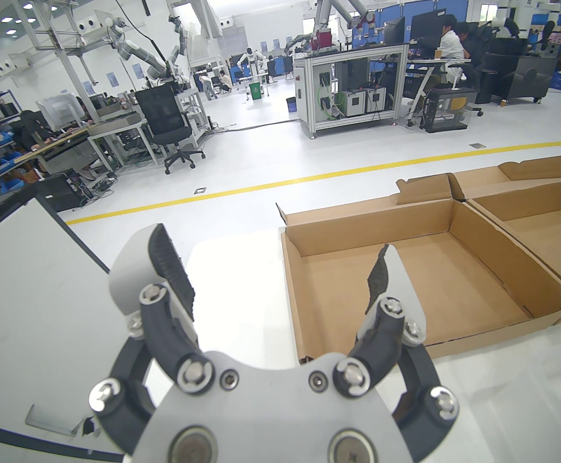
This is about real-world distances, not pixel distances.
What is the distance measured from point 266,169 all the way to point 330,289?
222.8 centimetres

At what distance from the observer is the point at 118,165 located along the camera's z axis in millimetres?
3525

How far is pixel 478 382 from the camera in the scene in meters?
0.211

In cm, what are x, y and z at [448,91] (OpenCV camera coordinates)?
(201.5, -164.3, 223.4)

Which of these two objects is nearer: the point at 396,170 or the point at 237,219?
the point at 237,219

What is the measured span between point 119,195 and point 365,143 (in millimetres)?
3138

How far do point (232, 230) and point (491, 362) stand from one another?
1.586 m

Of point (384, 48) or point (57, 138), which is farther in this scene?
point (57, 138)

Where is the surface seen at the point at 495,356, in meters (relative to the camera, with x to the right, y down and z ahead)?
(0.266, 0.146, 0.224)

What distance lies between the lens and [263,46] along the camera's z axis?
16.039 feet

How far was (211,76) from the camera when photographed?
5.421 metres

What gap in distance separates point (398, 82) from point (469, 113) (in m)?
0.952

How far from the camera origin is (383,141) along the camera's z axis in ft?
8.005

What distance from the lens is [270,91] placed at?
539.4cm

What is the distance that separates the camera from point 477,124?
94.51 inches

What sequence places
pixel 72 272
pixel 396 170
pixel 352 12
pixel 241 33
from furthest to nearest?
pixel 241 33, pixel 352 12, pixel 396 170, pixel 72 272

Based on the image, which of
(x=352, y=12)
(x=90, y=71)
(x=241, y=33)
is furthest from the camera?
(x=241, y=33)

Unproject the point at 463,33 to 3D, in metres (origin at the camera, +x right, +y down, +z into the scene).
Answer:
(2.584, -2.729, 2.452)

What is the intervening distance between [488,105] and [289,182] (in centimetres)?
349.9

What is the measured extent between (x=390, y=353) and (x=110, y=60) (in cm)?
580.7

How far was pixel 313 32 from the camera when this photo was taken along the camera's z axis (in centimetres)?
259.7

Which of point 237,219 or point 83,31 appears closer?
point 237,219

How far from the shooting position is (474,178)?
1.810 ft
